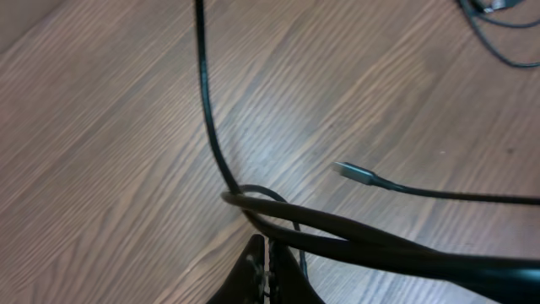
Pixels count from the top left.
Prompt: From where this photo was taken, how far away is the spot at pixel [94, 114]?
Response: 13.8 inches.

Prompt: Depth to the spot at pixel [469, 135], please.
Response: 13.8 inches.

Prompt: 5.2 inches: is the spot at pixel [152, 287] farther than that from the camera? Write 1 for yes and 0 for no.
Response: 1

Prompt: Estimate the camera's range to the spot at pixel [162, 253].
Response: 12.7 inches.

